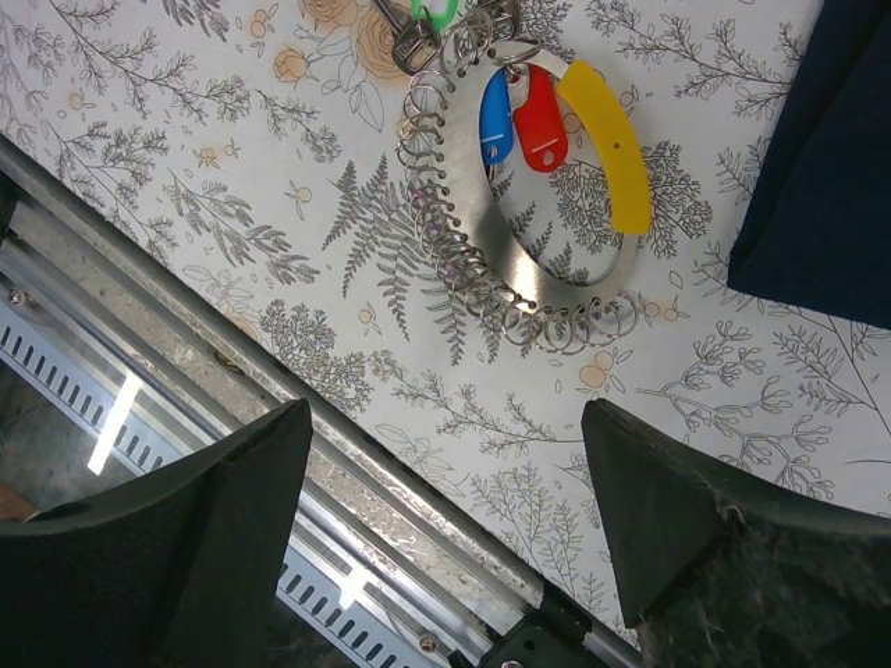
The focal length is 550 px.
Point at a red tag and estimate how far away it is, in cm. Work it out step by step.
Position in the image: (536, 118)
Opposite edges: (529, 89), (552, 171)
Size in pixels = √((552 − 529)² + (171 − 89)²) = 85 px
Actual size ≈ 3.8 cm
Distance from the camera = focal length × actual size ÷ size in pixels = 550 × 3.8 ÷ 85 = 24.6 cm
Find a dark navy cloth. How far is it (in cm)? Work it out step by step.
Position in the image: (812, 249)
Opposite edges: (809, 42), (809, 308)
Size in pixels = 308 − 42 = 266 px
Actual size ≈ 10.7 cm
Distance from the camera = focal length × actual size ÷ size in pixels = 550 × 10.7 ÷ 266 = 22.1 cm
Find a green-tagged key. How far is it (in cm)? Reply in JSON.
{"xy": [440, 20], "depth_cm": 25.7}
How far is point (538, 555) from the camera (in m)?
0.303
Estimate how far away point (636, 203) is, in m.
0.245
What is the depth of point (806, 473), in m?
0.257
